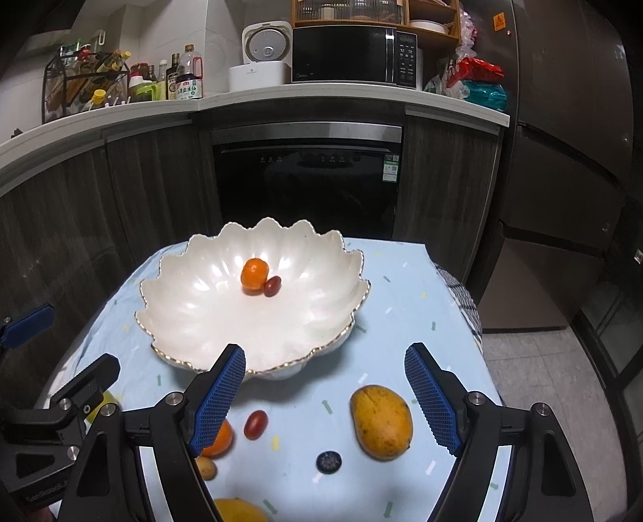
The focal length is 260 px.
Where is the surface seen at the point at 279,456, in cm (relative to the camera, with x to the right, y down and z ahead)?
(-3.7, 16.7, 17.0)

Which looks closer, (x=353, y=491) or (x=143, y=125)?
(x=353, y=491)

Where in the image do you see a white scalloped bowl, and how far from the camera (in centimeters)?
(189, 337), 26.7 centimeters

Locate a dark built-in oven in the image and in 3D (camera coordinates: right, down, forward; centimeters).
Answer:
[309, 180], at (-3.8, -25.0, 76.0)

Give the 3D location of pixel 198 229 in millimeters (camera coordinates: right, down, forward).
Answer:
(-410, -109, 779)

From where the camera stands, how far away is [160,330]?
0.238 m

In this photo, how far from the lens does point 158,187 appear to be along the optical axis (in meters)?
0.550

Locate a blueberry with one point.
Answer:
(328, 461)

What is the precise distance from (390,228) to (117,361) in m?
0.811

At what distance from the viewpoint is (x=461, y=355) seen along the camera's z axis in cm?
25.0

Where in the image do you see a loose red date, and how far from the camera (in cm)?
(255, 424), 18.6 cm

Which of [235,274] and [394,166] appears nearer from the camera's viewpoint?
[235,274]

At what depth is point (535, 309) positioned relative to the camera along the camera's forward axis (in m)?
0.771

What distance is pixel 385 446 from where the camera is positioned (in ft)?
0.501

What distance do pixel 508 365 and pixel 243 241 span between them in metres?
1.016

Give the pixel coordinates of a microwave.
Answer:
(354, 56)

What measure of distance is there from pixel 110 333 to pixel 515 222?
1.027 metres

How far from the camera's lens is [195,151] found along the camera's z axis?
0.696m

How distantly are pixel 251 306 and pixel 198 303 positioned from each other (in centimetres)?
7.9

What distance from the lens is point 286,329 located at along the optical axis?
11.60 inches

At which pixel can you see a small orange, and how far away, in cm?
(254, 274), 33.2 cm

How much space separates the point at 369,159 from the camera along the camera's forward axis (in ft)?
2.306

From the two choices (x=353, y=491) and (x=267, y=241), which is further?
(x=267, y=241)
